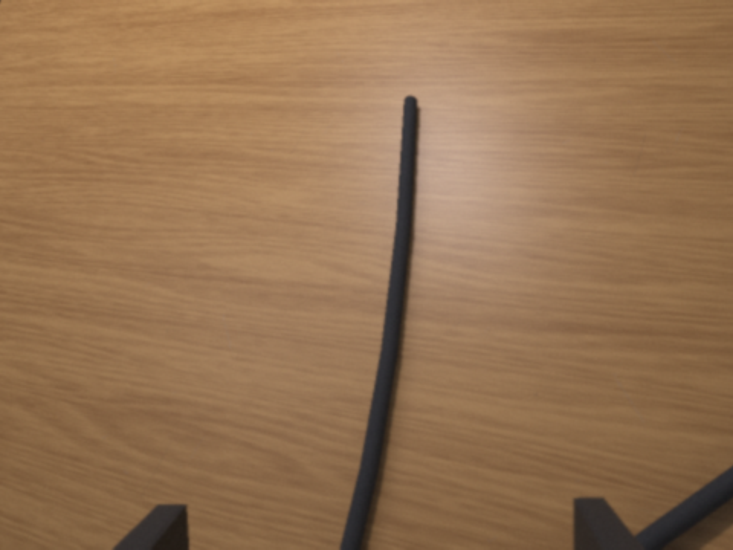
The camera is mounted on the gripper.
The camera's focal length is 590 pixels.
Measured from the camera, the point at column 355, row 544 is 19 cm away.
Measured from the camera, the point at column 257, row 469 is 23 cm away.
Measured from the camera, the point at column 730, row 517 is 17 cm away.
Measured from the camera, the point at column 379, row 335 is 24 cm away.
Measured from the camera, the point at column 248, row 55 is 36 cm away.
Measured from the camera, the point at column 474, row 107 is 28 cm away.
